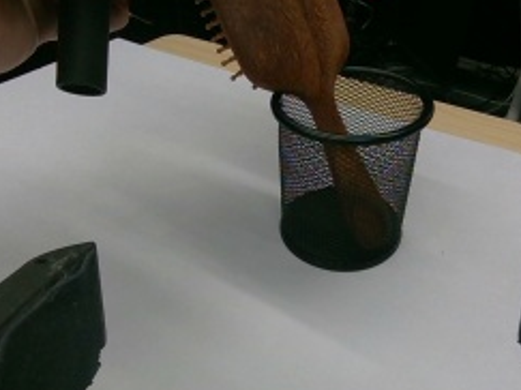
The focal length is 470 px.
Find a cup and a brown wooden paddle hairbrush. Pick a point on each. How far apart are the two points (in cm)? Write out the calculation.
Cup: pixel (344, 170), depth ≈ 24.4 cm
Brown wooden paddle hairbrush: pixel (277, 13), depth ≈ 25.1 cm
Offset across the image ≈ 9.2 cm
Depth offset = 25.1 - 24.4 = 0.7 cm
Total distance = sqrt(offset across the image^2 + depth offset^2) = sqrt(9.2^2 + 0.7^2) = 9.2 cm
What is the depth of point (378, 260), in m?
0.297
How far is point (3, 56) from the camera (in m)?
0.230
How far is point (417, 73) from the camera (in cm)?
171.2
